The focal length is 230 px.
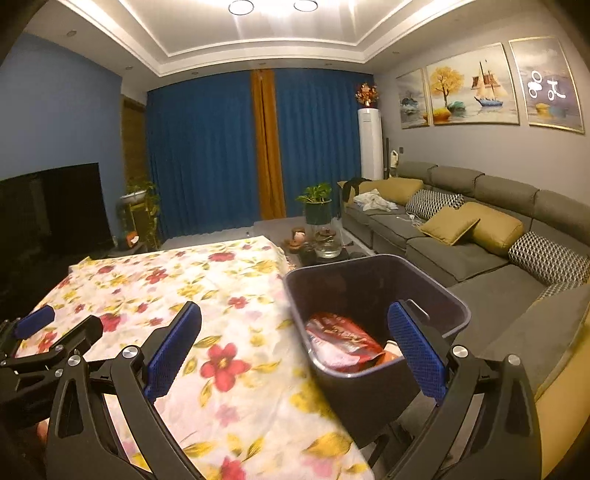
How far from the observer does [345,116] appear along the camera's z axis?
10.088 ft

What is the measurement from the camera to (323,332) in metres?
0.367

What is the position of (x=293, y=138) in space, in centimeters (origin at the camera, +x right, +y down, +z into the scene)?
(0.2, -150.0, 308.7)

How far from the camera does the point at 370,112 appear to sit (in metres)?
2.803

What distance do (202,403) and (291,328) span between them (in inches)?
6.66

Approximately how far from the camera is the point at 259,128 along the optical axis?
2.956 meters

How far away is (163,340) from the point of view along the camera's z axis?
75 millimetres

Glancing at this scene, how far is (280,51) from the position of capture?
2.267 meters

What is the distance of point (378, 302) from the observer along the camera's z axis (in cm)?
42.4

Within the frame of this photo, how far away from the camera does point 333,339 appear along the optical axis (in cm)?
34.5

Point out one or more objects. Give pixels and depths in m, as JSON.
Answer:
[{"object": "red wrapper", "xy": [343, 340], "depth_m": 0.342}, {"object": "dark bin", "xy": [369, 281], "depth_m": 0.417}]

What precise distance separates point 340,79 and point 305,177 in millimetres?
1733

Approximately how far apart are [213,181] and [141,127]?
147.4 centimetres

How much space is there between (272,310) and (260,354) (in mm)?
98

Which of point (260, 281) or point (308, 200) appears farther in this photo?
point (308, 200)

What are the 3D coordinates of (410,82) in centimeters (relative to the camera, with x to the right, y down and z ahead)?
(153.0, -207.9, 216.2)

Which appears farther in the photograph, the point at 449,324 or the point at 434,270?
the point at 434,270

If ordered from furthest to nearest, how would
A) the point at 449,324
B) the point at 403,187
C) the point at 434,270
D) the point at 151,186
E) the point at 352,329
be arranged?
the point at 403,187
the point at 151,186
the point at 434,270
the point at 352,329
the point at 449,324
